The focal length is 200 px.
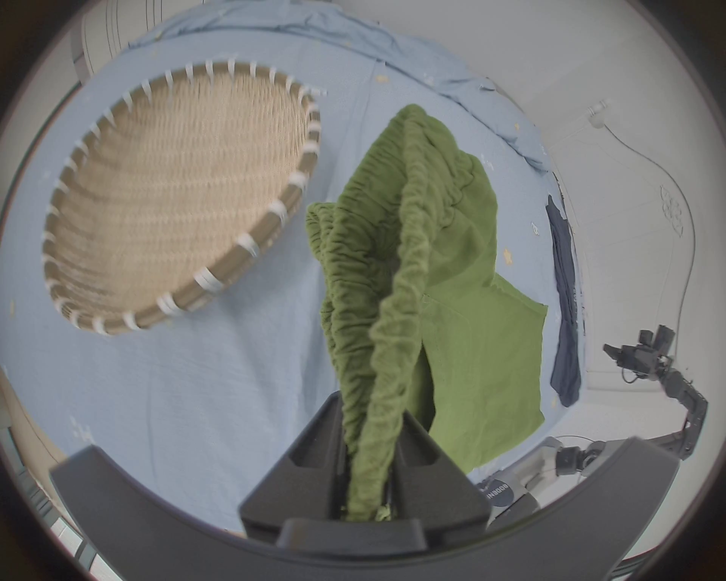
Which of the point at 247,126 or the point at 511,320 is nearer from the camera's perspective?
the point at 247,126

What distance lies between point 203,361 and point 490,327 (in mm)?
341

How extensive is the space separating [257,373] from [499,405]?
0.324m

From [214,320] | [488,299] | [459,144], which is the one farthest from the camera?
[459,144]

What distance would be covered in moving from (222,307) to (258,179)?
132 millimetres

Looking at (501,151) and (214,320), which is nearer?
(214,320)

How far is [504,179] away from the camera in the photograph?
0.389 metres

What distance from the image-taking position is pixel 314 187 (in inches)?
7.64

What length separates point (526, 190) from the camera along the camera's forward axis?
449 mm

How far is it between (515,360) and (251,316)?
0.385 m

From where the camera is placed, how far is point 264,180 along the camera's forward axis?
0.566 ft

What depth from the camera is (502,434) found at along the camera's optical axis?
219 mm

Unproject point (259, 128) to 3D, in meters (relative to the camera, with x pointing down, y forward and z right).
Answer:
(-0.181, 0.164, -0.115)

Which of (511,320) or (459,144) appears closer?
(511,320)

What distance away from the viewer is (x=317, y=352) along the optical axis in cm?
17.7

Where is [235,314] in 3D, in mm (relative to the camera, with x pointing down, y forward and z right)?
(21, 154, -112)

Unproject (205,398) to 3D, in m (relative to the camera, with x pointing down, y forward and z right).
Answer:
(0.097, 0.133, -0.141)

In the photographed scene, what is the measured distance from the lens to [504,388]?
245 millimetres

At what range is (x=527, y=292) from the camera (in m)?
0.340

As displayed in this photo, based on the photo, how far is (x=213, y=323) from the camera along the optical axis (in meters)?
0.146

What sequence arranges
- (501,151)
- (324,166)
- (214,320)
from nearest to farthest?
(214,320) → (324,166) → (501,151)

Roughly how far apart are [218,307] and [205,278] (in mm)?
87

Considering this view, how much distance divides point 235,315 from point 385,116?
368mm
